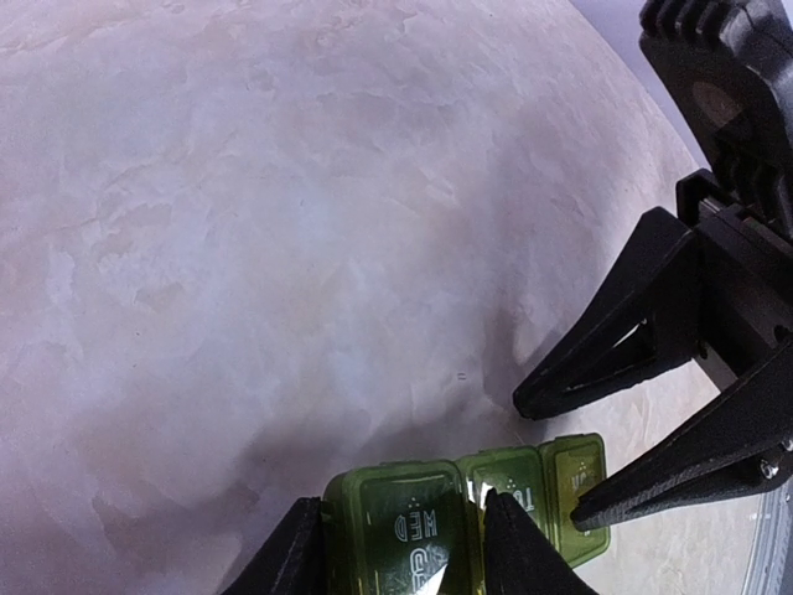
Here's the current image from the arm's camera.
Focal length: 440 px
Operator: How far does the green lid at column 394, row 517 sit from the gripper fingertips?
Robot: Roughly 0.5 in.
